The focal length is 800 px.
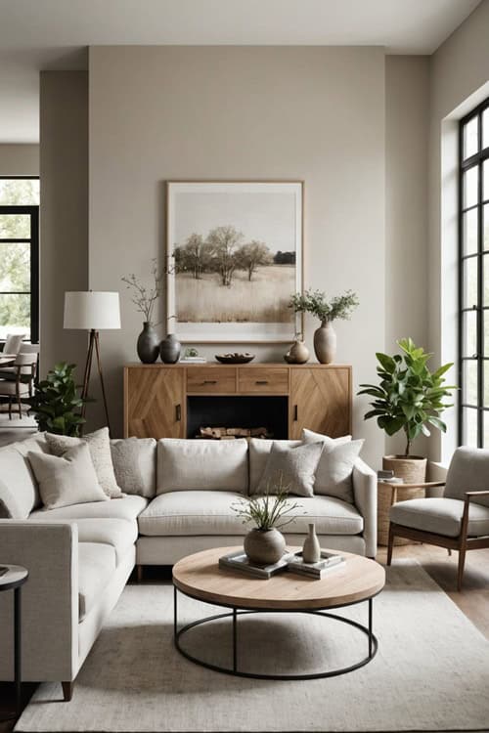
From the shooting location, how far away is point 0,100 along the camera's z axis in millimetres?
8258

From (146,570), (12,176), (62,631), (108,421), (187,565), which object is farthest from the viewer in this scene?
(12,176)

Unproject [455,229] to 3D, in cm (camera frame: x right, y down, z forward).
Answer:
(175, -114, 664)

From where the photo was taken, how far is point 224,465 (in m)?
5.47

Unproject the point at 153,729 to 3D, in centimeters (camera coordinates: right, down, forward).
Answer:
(-34, 135, 297)

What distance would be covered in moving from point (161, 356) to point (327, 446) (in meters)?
1.70

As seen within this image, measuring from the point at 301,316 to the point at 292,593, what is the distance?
3508 mm

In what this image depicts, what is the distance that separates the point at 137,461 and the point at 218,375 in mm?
1157

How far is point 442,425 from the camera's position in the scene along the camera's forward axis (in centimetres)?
616

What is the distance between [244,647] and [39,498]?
1656 millimetres

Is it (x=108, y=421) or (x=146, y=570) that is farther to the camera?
(x=108, y=421)

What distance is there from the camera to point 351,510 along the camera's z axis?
16.4 feet

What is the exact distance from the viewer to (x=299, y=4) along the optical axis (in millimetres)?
5844

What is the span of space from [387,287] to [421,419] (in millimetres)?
1350

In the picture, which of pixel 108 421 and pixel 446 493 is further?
pixel 108 421

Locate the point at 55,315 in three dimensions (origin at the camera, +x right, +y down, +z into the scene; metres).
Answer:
(-1.73, -0.47, 7.29)

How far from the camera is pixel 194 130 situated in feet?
21.9

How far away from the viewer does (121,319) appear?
671 centimetres

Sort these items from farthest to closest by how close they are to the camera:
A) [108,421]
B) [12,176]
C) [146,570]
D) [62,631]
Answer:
[12,176], [108,421], [146,570], [62,631]

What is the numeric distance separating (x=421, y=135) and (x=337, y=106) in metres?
0.80

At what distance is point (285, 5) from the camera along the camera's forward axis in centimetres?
587

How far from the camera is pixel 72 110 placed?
7172mm
